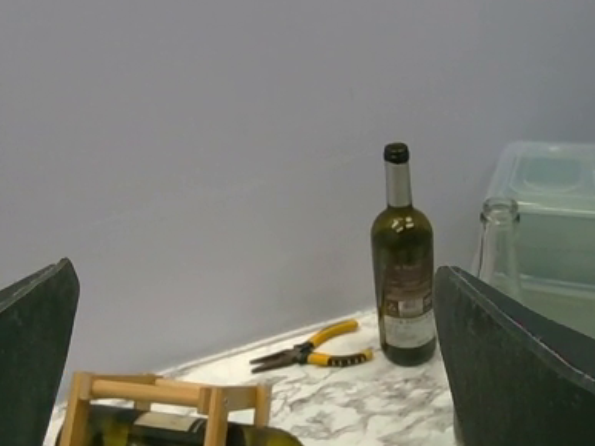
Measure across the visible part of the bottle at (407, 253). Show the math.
Real span ≈ 7.0 cm
Opposite edges: (373, 255), (433, 253)
Apparent span = sqrt((433 - 373)^2 + (255 - 253)^2) = 60 px
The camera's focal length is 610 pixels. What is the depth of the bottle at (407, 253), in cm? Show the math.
Depth = focal length * real span / apparent span = 610 * 7.0 / 60 = 71.2 cm
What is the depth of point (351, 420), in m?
0.710
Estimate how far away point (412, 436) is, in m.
0.676
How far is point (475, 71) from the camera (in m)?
0.802
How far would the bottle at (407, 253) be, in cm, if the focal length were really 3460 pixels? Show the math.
Depth = focal length * real span / apparent span = 3460 * 7.0 / 60 = 403.7 cm
